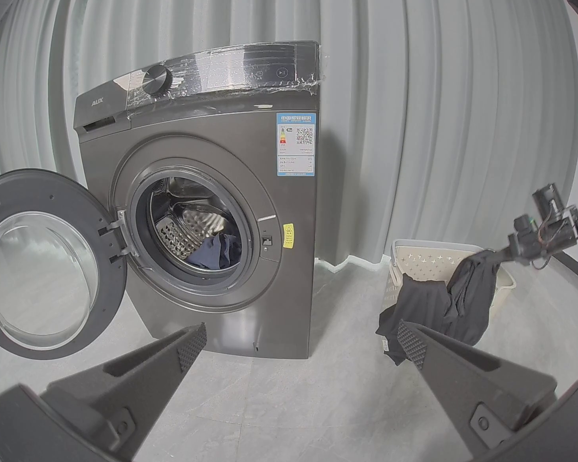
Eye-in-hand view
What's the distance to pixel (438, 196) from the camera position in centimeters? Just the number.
94.0
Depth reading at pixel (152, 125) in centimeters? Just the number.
33.3
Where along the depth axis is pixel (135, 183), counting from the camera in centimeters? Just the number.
40.5
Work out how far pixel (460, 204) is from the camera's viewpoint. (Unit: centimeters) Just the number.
95.7
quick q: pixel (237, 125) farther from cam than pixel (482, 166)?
No.
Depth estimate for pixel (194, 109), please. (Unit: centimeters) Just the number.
31.7
